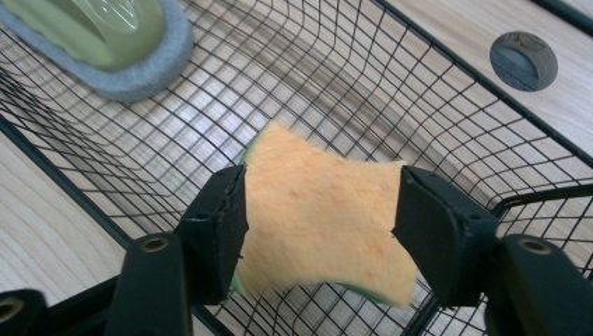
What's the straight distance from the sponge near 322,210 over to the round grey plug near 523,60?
226 millimetres
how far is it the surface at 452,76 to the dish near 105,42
224 millimetres
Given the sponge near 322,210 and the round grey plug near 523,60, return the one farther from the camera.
the round grey plug
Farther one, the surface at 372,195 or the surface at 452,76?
the surface at 452,76
